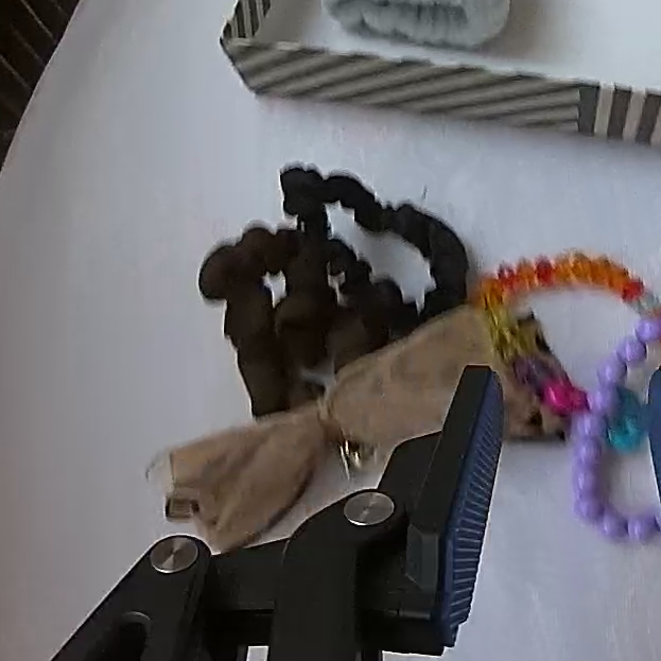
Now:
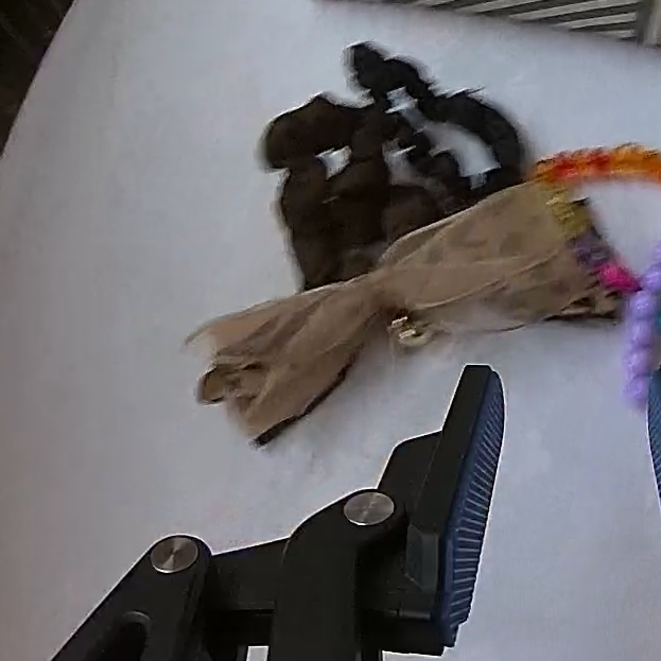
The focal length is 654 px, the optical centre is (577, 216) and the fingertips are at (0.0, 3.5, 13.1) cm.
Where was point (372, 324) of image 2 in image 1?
[322, 451]
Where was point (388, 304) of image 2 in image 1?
[335, 434]
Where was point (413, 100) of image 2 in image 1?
[353, 213]
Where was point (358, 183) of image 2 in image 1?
[297, 313]
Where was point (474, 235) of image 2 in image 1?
[415, 365]
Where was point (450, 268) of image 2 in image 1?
[392, 402]
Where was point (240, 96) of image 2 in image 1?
[189, 207]
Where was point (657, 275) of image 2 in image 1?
[603, 394]
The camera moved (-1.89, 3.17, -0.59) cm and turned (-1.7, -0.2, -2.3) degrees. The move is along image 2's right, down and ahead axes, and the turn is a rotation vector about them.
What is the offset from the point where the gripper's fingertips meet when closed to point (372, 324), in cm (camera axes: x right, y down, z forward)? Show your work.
Match in image 1: (322, 451)
Lens distortion: too large to triangulate
Estimated depth ≈ 19.3 cm
Right of the camera ≈ -6.3 cm
Down from the camera ≈ 3.3 cm
Offset = (right, down, depth) - fingertips = (-6.3, 3.3, 19.3) - (0.0, 3.5, 13.1) = (-6.3, -0.2, 6.2) cm
Between the fingers? no
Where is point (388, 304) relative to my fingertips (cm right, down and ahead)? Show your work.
Match in image 1: (335, 434)
Lens distortion: too large to triangulate
Estimated depth ≈ 18.8 cm
Right of the camera ≈ -5.6 cm
Down from the camera ≈ 2.6 cm
Offset = (right, down, depth) - fingertips = (-5.6, 2.6, 18.8) - (0.0, 3.5, 13.1) = (-5.6, -0.9, 5.7) cm
Between the fingers? no
